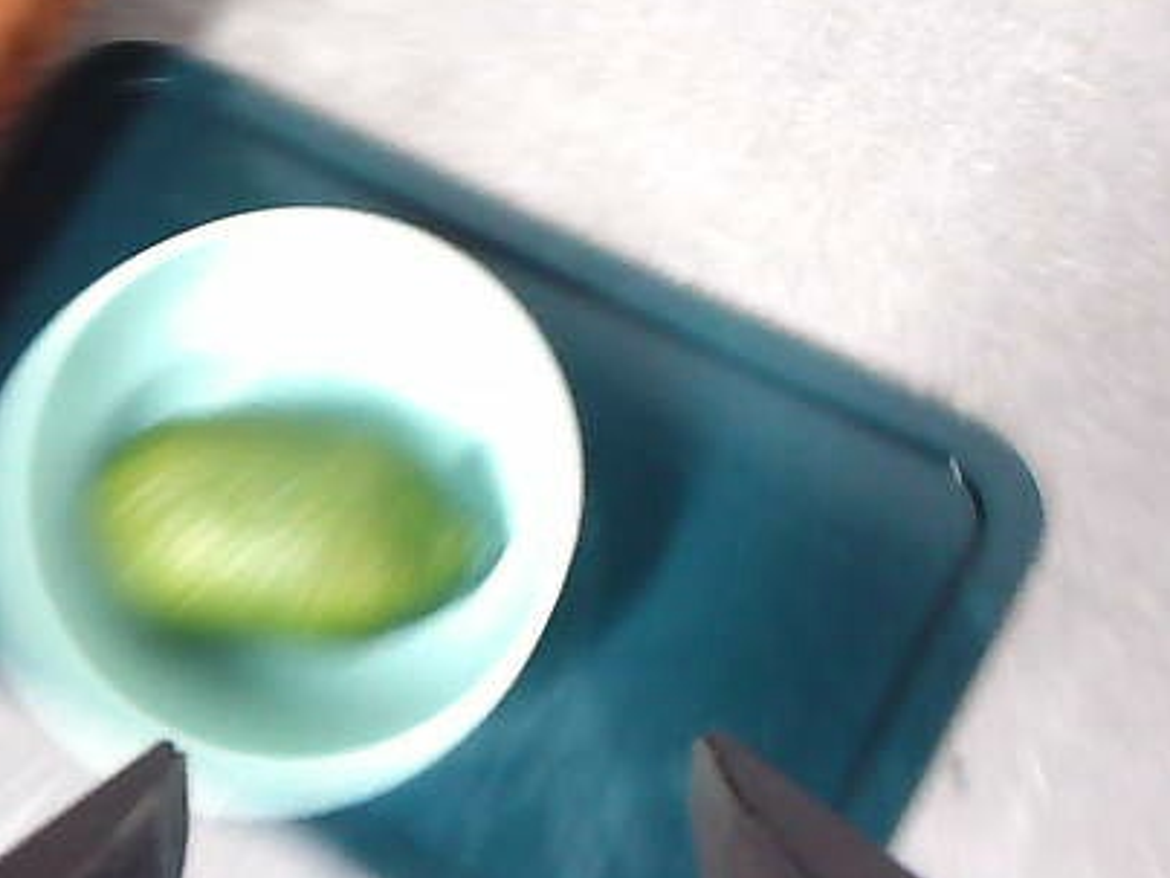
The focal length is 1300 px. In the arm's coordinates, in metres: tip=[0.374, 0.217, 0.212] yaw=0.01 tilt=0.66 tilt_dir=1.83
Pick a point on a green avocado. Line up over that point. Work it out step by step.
Green avocado: at (293, 528)
Where the gripper would land: (582, 809)
Error right in the image ≈ -0.052 m
Error up in the image ≈ 0.054 m
Image right, in the arm's axes = (cos(yaw), sin(yaw)) = (cos(0.01), sin(0.01)) = (1.000, 0.010)
Image up, in the arm's axes = (-sin(yaw), cos(yaw)) = (-0.010, 1.000)
Move = error right * image right + error up * image up = -0.052 * (1.000, 0.010) + 0.054 * (-0.010, 1.000) = (-0.053, 0.053) m
Goal = tip + move = (0.374, 0.217) + (-0.053, 0.053) = (0.321, 0.270) m
Distance to move = sqrt((-0.053)^2 + 0.053^2) = 0.075 m
Lined up already (within 0.02 m)? 0.075 >= 0.02, so no
